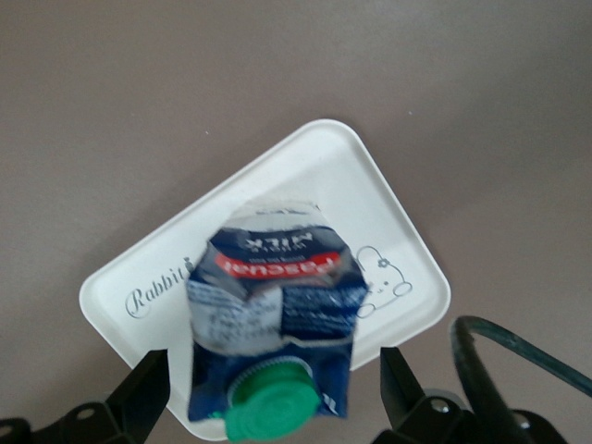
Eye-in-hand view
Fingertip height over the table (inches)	7
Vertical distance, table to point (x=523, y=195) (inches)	0
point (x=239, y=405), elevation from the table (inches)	8
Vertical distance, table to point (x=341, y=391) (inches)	8
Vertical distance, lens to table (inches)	12
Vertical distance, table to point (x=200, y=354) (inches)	7
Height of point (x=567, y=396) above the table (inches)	0
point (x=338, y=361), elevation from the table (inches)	7
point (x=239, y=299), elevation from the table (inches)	7
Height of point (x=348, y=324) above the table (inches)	7
